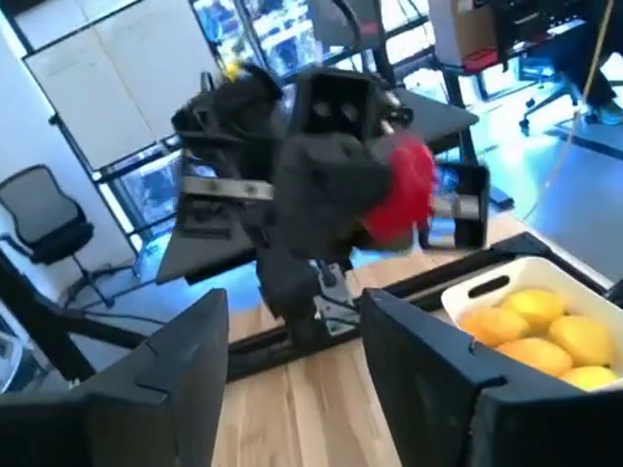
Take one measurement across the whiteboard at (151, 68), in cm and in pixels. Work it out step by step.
True size ~ 116.8 cm
Opposite edges: (60, 114), (205, 42)
Apparent size = sqrt((205 - 60)**2 + (114 - 42)**2) = 162 px
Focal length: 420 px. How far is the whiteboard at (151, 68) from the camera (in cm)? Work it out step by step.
Depth = focal length * true size / apparent size = 420 * 116.8 / 162 = 302.8 cm
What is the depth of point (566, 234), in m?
1.911
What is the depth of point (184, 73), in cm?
299.9
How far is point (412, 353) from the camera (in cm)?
7.8
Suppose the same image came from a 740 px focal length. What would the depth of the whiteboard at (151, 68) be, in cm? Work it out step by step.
Depth = focal length * true size / apparent size = 740 * 116.8 / 162 = 533.5 cm
